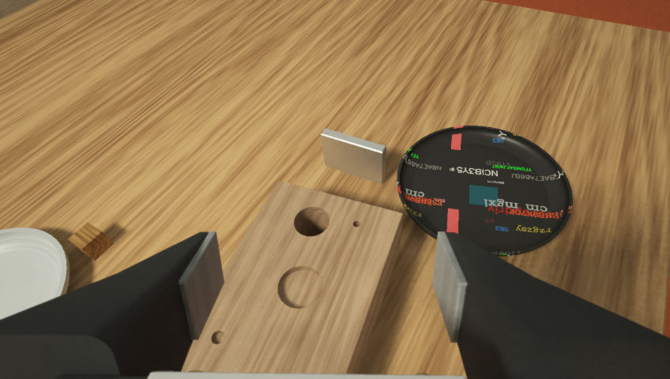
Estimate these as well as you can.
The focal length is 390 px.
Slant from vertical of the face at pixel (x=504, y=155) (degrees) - 90°
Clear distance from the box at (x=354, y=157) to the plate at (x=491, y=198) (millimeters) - 11 mm
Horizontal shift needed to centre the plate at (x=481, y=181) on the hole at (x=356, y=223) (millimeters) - 123 mm
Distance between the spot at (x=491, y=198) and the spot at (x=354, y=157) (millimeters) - 122 mm
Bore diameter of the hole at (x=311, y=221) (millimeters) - 25 mm
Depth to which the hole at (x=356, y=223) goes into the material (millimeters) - 5 mm
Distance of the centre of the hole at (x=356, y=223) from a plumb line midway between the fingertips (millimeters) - 97 mm
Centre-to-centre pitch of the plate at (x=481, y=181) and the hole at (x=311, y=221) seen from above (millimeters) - 149 mm
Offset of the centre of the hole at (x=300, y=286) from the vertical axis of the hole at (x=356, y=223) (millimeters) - 58 mm
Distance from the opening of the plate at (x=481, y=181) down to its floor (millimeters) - 10 mm
